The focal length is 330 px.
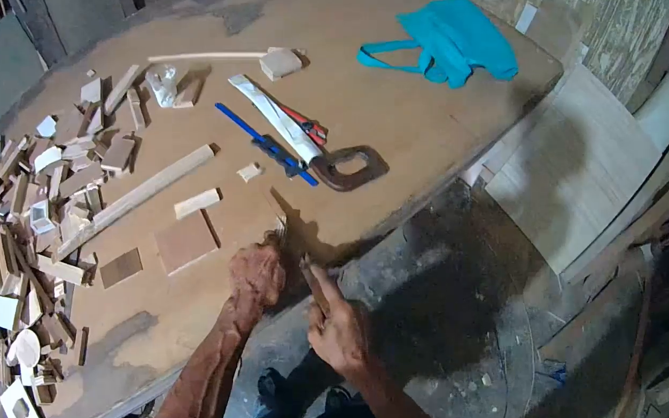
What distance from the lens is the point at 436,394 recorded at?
115.8 centimetres

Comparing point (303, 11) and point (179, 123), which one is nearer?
point (179, 123)

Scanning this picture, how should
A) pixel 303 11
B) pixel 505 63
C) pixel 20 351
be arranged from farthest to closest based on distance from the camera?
pixel 303 11
pixel 505 63
pixel 20 351

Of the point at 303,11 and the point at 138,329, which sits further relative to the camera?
the point at 303,11

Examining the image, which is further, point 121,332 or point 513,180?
point 513,180

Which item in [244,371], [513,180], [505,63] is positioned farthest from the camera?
[513,180]

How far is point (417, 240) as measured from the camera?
1.466 metres

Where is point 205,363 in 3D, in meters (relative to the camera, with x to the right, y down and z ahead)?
(-0.141, 0.175, 0.321)

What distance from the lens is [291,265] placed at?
50.7cm

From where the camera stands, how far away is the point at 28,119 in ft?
2.265

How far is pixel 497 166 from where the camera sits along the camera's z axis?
1550 millimetres

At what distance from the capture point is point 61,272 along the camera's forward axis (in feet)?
1.491

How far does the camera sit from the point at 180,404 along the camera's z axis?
0.894ft

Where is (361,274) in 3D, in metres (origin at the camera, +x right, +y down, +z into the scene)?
(0.119, 0.274, 1.368)

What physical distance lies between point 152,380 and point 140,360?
3.9cm

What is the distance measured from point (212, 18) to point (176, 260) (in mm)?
784

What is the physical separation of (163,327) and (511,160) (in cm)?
162.5

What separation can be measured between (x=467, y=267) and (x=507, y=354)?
45.7 cm

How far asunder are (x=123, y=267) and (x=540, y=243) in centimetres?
171.4

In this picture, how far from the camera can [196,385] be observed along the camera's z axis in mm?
297

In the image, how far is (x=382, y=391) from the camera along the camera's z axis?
1.136 feet

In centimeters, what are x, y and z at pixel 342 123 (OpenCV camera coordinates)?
(1.9, -17.3, 65.2)

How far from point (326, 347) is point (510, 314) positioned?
131.1 centimetres
